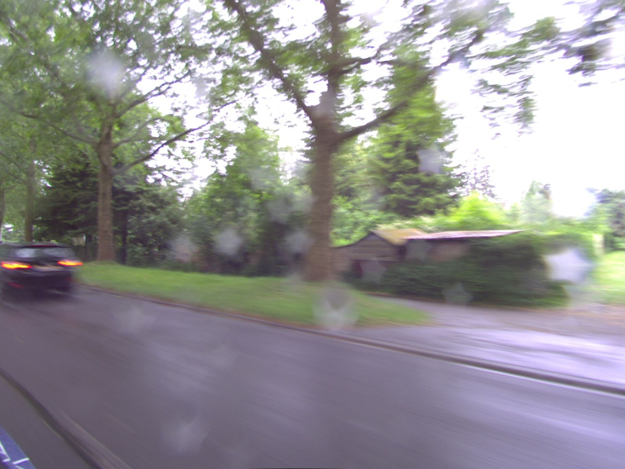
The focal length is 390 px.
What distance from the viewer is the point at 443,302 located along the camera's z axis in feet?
44.1

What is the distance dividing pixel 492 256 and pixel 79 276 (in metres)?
12.1

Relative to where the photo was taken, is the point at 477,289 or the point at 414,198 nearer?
the point at 477,289

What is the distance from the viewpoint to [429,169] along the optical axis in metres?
32.1

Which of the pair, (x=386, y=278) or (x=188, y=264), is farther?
(x=188, y=264)

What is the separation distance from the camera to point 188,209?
28.8 meters

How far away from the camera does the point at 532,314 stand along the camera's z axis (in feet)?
35.8

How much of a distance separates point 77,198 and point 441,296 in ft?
95.0

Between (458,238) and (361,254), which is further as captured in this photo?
(361,254)

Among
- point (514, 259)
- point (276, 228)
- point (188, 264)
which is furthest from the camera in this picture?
point (188, 264)

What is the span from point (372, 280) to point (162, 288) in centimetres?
845

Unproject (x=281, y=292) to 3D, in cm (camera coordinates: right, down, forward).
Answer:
(-78, 139, 961)

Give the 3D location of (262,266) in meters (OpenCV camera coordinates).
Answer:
(-2.54, 1.60, 19.74)

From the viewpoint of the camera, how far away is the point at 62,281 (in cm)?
883

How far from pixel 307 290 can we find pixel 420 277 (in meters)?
5.82

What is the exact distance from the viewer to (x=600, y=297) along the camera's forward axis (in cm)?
1358

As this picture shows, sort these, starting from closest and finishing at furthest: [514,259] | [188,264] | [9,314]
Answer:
[9,314]
[514,259]
[188,264]

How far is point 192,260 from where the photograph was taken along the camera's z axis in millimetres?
24286

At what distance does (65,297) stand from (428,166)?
28180 millimetres

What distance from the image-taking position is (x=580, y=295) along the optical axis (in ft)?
44.7

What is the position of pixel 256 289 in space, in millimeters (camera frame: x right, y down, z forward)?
(-1434, 1364, 9922)

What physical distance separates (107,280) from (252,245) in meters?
9.10

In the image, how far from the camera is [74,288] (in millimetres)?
8963
